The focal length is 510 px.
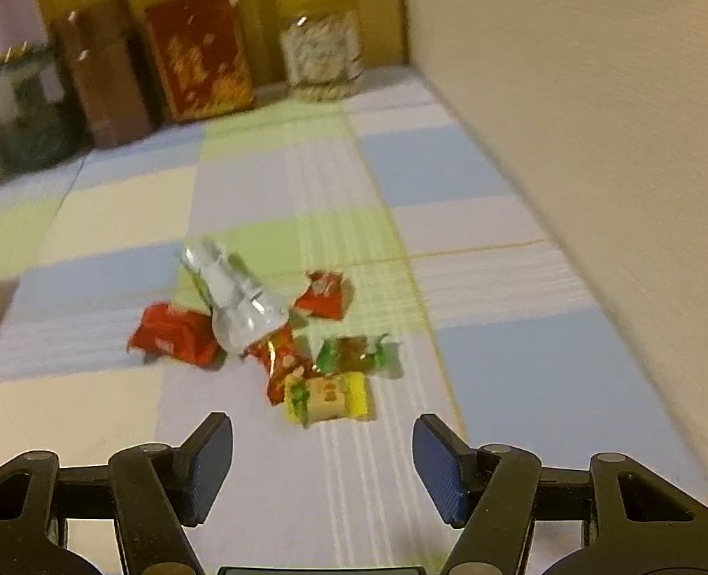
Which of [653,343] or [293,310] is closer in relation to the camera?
[653,343]

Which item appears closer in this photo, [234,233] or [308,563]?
[308,563]

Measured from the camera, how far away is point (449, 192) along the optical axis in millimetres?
455

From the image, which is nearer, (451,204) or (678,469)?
(678,469)

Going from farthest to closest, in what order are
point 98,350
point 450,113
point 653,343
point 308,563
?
point 450,113
point 98,350
point 653,343
point 308,563

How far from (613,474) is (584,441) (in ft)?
0.66

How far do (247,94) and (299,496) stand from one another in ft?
1.72

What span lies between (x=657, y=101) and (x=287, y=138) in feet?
1.38

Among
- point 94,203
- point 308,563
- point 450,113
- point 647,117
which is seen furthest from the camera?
point 450,113

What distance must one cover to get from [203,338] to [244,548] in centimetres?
14.1

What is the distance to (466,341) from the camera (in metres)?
0.32

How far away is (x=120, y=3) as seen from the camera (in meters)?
0.53

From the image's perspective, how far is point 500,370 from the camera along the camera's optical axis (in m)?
0.30

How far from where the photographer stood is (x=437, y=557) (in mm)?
220

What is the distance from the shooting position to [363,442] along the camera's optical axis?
274 millimetres

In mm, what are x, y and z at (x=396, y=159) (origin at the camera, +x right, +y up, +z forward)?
(43, 126, 506)

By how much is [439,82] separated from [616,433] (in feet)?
1.62

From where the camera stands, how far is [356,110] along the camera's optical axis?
0.61 metres

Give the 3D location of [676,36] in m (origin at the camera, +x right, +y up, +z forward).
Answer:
(0.161, 0.123, 0.200)

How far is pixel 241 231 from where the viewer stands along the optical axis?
1.434 ft

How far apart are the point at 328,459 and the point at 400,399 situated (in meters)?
0.06

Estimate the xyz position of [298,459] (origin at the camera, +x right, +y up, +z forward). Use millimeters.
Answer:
(-29, -92, 269)

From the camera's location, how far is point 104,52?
21.55 inches
